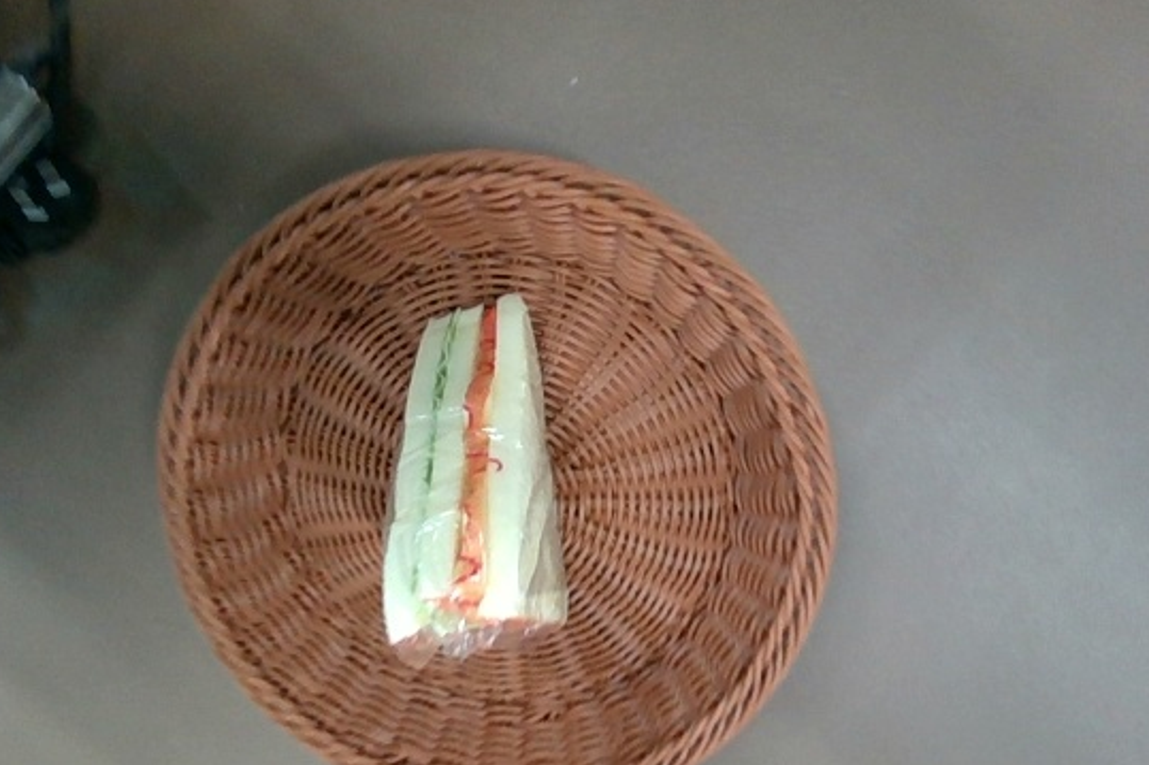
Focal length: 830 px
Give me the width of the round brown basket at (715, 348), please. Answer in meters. About 0.289 m, judging by the image.
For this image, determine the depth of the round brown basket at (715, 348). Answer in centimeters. That's 35.0 cm.
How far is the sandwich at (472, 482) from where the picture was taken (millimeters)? Around 311 mm.
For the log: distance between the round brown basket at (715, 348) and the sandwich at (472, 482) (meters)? 0.119 m or so.
